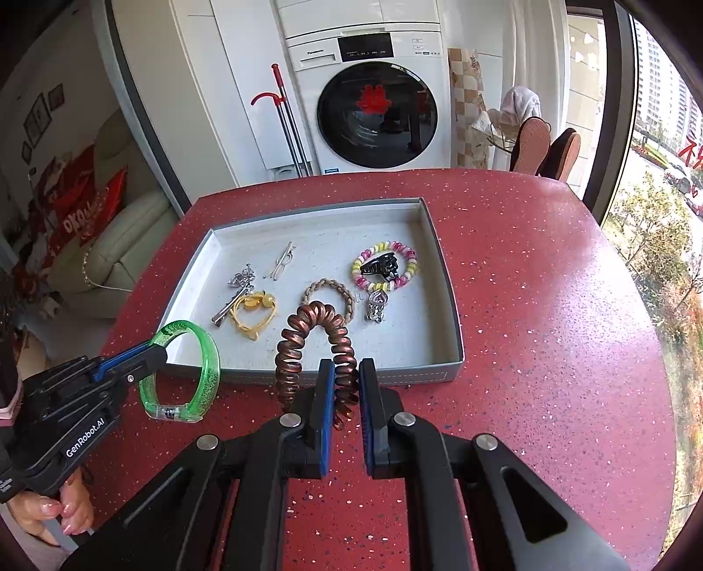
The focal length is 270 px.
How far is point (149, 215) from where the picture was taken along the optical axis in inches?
34.61

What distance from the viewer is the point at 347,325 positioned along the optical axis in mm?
246

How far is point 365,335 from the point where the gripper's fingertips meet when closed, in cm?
11.0

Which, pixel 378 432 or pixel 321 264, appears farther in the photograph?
pixel 321 264

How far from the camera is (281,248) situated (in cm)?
33.2

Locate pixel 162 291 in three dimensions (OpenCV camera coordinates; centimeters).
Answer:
(-27.5, -1.3, 34.4)

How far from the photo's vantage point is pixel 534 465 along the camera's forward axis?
0.457 feet

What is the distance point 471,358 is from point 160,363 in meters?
0.249

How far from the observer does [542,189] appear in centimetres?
33.7

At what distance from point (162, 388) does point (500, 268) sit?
396 millimetres

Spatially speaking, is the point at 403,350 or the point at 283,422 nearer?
the point at 283,422

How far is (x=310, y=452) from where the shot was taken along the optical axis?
0.067 metres

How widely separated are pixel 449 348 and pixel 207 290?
0.942 feet

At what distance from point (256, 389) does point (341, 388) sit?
0.142m

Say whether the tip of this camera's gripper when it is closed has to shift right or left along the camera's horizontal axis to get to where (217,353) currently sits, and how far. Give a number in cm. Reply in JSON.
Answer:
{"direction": "left", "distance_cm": 8.1}

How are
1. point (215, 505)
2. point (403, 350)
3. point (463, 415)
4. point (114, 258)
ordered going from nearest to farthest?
1. point (215, 505)
2. point (463, 415)
3. point (403, 350)
4. point (114, 258)

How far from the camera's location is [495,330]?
219 mm

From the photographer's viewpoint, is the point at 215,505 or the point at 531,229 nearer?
the point at 215,505

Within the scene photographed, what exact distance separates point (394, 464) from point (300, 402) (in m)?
0.040

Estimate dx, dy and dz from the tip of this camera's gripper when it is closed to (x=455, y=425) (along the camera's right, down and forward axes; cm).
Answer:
(8.4, 5.9, 4.8)

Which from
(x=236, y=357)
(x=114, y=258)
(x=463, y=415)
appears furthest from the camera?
(x=114, y=258)

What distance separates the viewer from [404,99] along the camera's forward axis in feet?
2.768

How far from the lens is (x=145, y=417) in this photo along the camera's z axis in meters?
0.219

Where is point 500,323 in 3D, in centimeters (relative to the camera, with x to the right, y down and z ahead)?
(14.6, 2.2, 22.1)

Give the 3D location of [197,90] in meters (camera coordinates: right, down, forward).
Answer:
(-0.492, -0.705, 0.602)

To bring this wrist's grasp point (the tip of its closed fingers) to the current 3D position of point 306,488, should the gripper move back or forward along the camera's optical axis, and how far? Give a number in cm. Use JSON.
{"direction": "forward", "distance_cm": 3.7}

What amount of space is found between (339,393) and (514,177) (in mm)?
468
